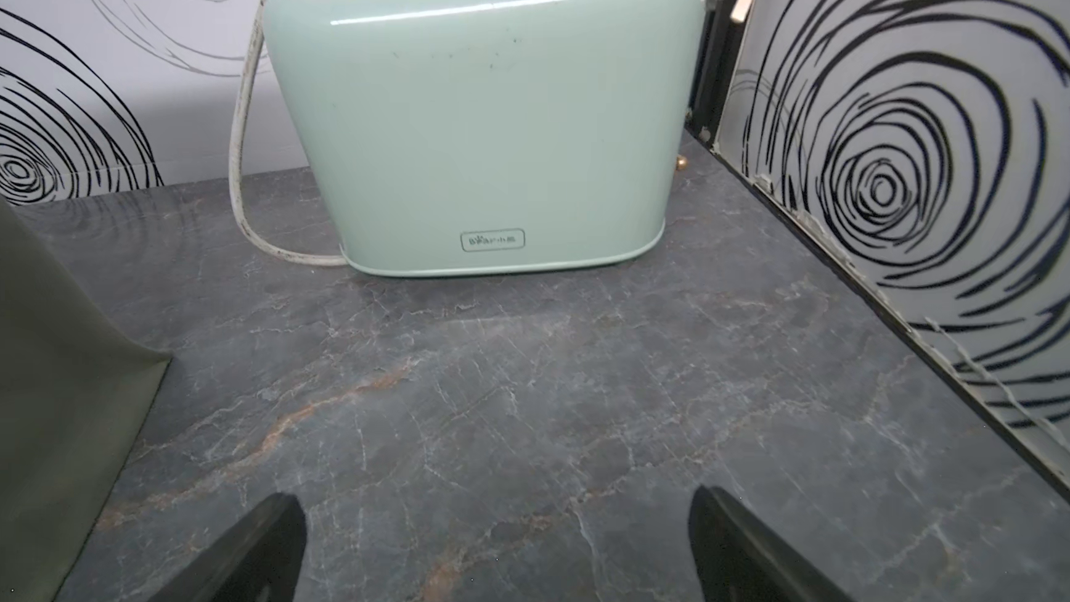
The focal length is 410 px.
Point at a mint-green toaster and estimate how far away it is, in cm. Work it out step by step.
Position in the image: (485, 98)
Opposite edges: (300, 137), (687, 96)
Size in pixels = sqrt((687 - 300)**2 + (137 - 96)**2) = 389 px
True size ~ 20.5 cm
Depth = focal length * true size / size in pixels = 410 * 20.5 / 389 = 21.6 cm
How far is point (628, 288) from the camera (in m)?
0.269
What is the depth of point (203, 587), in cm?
6.7
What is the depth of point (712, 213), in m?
0.317
